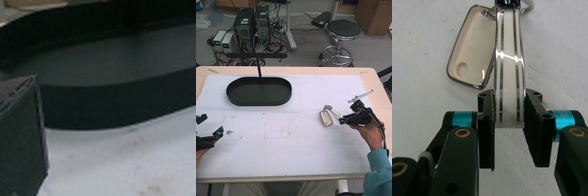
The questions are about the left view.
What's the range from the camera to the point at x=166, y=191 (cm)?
Around 21.0cm.
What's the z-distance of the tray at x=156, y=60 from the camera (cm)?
Looks like 34.4cm.
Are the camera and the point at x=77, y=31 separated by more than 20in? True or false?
False.
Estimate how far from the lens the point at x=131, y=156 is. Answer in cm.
Looks like 23.6cm.
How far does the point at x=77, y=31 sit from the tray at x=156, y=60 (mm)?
I get 84mm.
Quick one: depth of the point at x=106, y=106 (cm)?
The camera is 25.5cm from the point at x=106, y=106.
